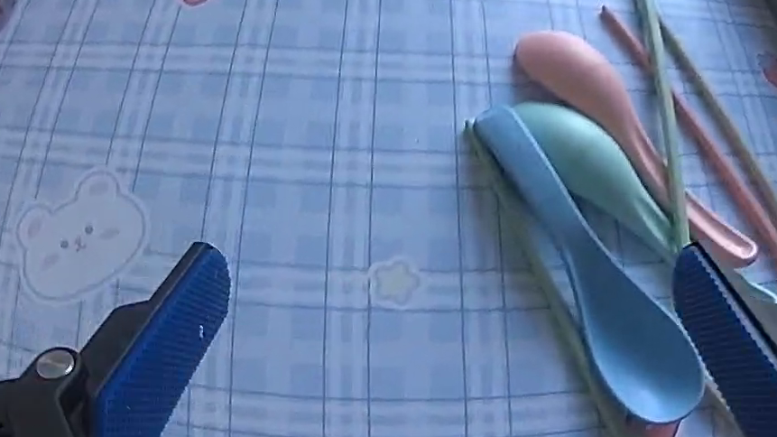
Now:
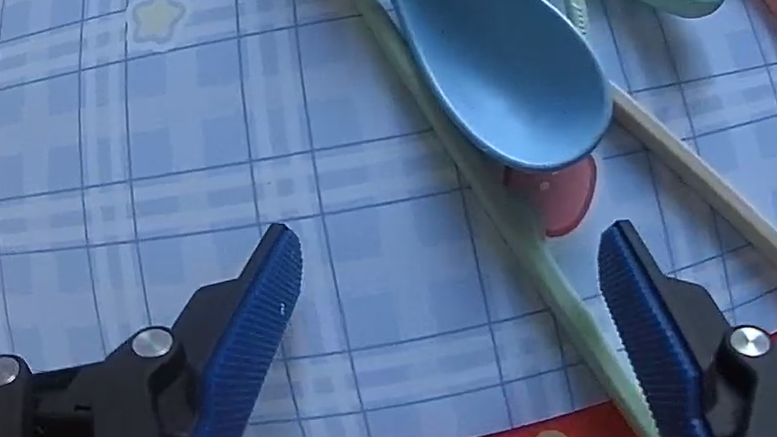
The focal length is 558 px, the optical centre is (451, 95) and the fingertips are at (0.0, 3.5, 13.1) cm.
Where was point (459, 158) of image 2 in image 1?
[603, 409]
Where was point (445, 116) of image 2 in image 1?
[598, 382]
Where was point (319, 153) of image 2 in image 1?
[514, 398]
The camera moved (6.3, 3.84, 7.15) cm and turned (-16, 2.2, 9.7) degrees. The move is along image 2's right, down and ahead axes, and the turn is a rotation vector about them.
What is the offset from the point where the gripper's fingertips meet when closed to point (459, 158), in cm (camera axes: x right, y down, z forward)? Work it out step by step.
Match in image 1: (603, 409)
Lens distortion: too large to triangulate
Depth by eye ≈ 13.8 cm
Right of the camera = (x − centre x) × depth / focal length = (459 − 451) × 13.8 / 558 = 0.2 cm
Down from the camera = (y − centre y) × depth / focal length = (158 − 95) × 13.8 / 558 = 1.6 cm
Offset = (right, down, depth) − fingertips = (0.2, 1.6, 13.8) − (0.0, 3.5, 13.1) = (0.2, -1.9, 0.7) cm
Between the fingers? maybe
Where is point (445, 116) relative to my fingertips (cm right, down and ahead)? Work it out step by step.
Match in image 1: (598, 382)
Lens distortion: too large to triangulate
Depth by eye ≈ 13.9 cm
Right of the camera = (x − centre x) × depth / focal length = (445 − 451) × 13.9 / 558 = -0.1 cm
Down from the camera = (y − centre y) × depth / focal length = (116 − 95) × 13.9 / 558 = 0.5 cm
Offset = (right, down, depth) − fingertips = (-0.1, 0.5, 13.9) − (0.0, 3.5, 13.1) = (-0.1, -3.0, 0.8) cm
Between the fingers? no
